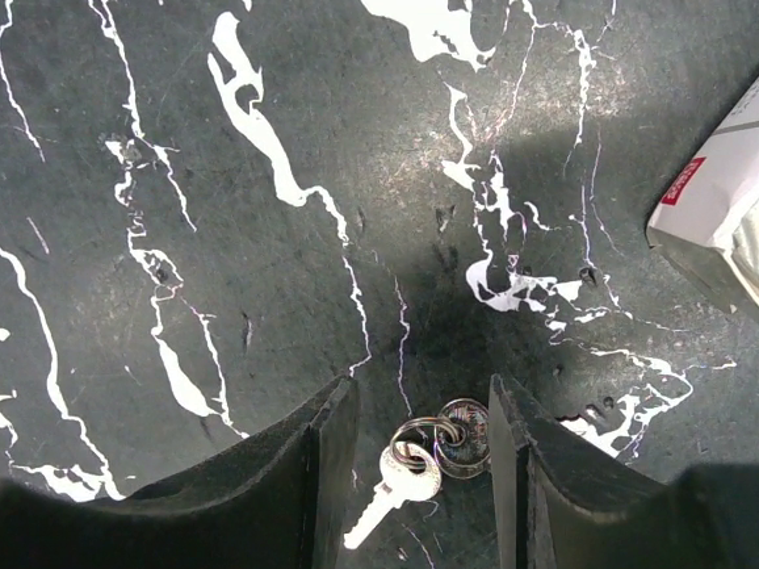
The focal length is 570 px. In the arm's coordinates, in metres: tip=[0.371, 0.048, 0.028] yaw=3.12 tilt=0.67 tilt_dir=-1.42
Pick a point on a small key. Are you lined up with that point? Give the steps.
Small key: pixel (405, 486)
Spot straight below the gripper: (430, 369)
Error right in the image ≈ -0.008 m
Error up in the image ≈ -0.038 m
Image right, in the arm's axes = (cos(yaw), sin(yaw)) = (cos(3.12), sin(3.12)) = (-1.000, 0.022)
Image up, in the arm's axes = (-sin(yaw), cos(yaw)) = (-0.022, -1.000)
Move = error right * image right + error up * image up = -0.008 * (-1.000, 0.022) + (-0.038) * (-0.022, -1.000) = (0.009, 0.038) m
Target = tip + move = (0.371, 0.048) + (0.009, 0.038) = (0.380, 0.086) m
Length of the move = sqrt(0.009^2 + 0.038^2) = 0.039 m
Lined up (within 0.02 m)? 0.039 >= 0.02, so no
